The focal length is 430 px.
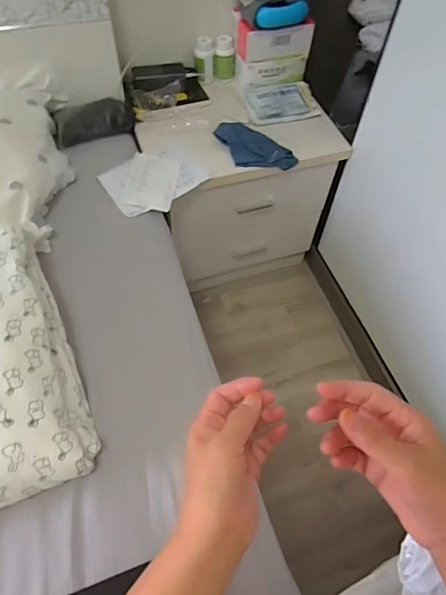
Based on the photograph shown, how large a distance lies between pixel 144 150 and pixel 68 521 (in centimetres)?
75.4

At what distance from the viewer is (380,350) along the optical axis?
1149 millimetres

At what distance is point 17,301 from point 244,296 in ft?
2.76

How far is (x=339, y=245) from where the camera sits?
1226 mm

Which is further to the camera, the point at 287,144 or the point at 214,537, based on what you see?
the point at 287,144

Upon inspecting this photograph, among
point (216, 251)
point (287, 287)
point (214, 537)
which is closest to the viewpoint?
point (214, 537)

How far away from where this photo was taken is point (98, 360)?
0.69 m

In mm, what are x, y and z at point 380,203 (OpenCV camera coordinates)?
(384, -228, 1037)

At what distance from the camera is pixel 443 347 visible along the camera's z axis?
95.1cm

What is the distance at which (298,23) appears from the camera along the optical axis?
3.313ft

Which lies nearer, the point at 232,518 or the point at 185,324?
the point at 232,518

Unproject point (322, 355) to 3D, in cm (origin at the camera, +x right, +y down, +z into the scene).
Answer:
(29.8, 17.3, 127.2)

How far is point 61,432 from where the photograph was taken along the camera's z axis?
0.55 meters

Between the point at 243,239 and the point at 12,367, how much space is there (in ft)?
2.45

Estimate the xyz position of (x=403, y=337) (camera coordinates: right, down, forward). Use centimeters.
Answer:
(45.0, 10.0, 106.3)

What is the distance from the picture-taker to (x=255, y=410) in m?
0.34

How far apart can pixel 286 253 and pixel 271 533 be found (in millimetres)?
858

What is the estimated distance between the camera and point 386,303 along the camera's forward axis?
1105 mm

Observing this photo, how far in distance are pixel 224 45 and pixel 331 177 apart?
432mm

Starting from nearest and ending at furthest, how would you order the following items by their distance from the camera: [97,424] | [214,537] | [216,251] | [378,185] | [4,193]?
1. [214,537]
2. [97,424]
3. [4,193]
4. [378,185]
5. [216,251]

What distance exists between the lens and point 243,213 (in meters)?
1.09

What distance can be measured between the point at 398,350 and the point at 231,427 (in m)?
0.88

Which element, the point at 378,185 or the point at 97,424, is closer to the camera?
the point at 97,424
